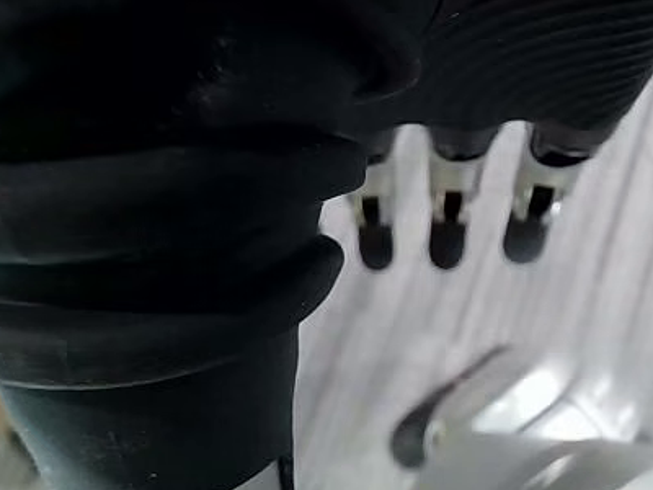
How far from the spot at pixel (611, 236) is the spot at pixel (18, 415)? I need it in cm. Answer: roughly 60.4 centimetres
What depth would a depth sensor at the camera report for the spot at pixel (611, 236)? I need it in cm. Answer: roughly 54.6 centimetres
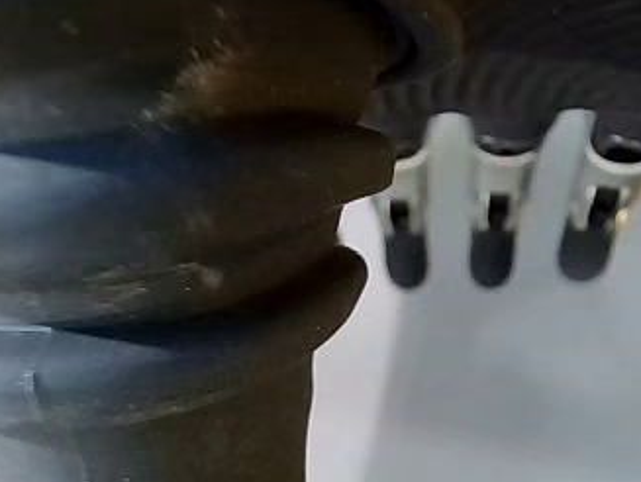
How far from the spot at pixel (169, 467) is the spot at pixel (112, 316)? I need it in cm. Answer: roughly 2.0 centimetres
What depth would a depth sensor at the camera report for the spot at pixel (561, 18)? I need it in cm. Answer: roughly 7.1 centimetres
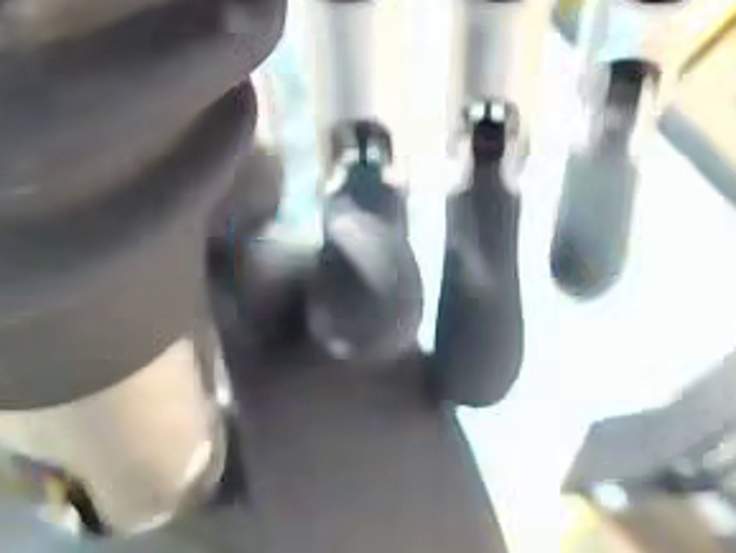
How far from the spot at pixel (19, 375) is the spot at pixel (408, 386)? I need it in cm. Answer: roughly 6.5 centimetres
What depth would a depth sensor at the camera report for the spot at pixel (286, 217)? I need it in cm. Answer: roughly 12.2 centimetres
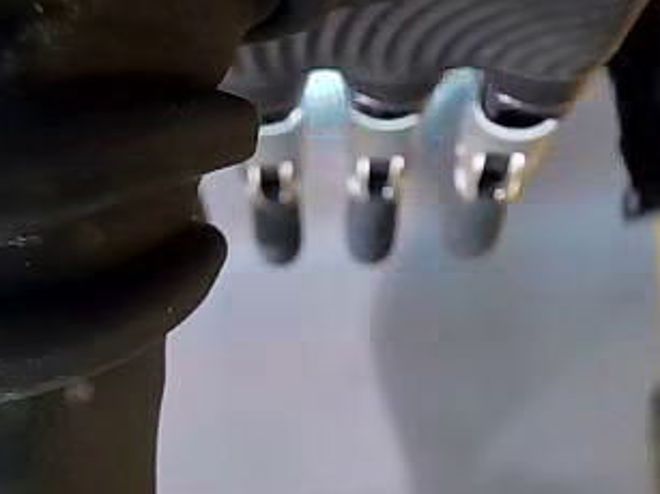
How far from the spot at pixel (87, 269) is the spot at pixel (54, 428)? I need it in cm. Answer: roughly 2.3 centimetres
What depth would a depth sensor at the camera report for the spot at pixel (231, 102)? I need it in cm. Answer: roughly 7.2 centimetres
